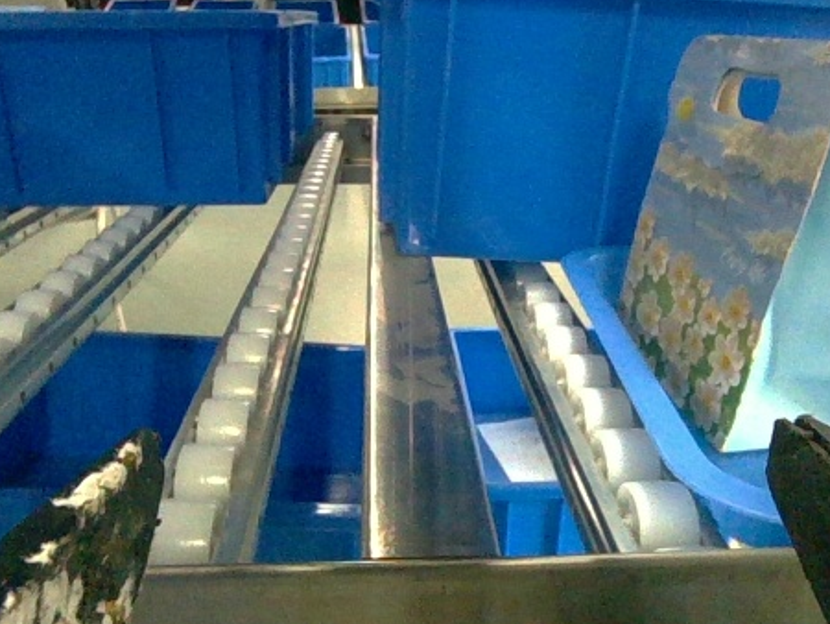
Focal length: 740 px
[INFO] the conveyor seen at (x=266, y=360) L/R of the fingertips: left
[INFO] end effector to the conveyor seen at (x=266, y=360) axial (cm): 23.9
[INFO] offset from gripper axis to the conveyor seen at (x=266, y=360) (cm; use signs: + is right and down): (-8.3, 16.2)
